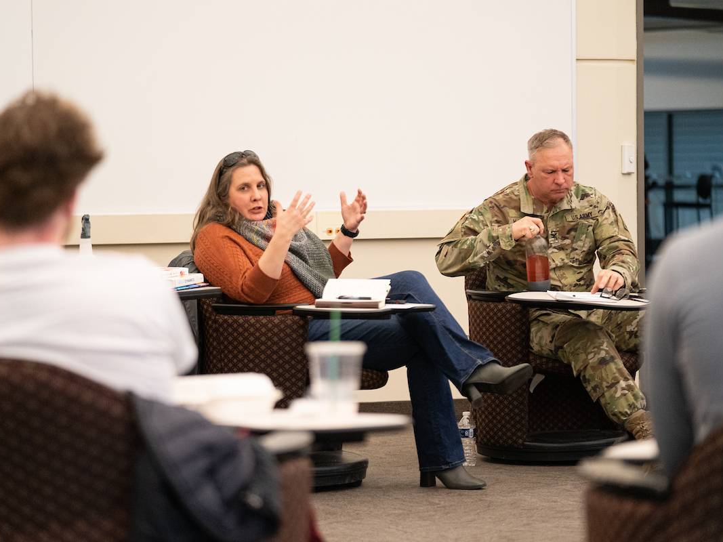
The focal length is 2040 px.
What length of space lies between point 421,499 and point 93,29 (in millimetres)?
3652

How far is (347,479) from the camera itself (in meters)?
7.41

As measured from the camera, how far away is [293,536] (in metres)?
3.10

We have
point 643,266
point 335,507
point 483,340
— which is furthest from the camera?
point 643,266

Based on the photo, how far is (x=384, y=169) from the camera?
10321 mm

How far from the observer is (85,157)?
297cm

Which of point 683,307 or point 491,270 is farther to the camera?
point 491,270

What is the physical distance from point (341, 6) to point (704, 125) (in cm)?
1725

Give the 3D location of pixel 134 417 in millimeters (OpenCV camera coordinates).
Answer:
(-302, 195, 2703)

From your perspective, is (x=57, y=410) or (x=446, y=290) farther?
(x=446, y=290)

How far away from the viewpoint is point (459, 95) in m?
10.5

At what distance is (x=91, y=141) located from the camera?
2.98 m

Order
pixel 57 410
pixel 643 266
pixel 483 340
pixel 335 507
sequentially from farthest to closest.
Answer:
pixel 643 266 → pixel 483 340 → pixel 335 507 → pixel 57 410

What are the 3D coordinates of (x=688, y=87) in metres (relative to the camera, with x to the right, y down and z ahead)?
(4.23, -2.38, 26.37)

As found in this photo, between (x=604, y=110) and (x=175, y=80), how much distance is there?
2.44 m

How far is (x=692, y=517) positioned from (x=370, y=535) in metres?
3.47

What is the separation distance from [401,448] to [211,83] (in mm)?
2102

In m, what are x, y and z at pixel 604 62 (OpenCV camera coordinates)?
(1.30, -1.11, 10.88)

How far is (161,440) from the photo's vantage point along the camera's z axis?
2670 mm

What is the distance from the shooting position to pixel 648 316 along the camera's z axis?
289 cm

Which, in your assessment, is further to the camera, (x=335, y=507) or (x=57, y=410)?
(x=335, y=507)

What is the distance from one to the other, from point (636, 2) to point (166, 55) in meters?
2.69

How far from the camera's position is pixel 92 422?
107 inches
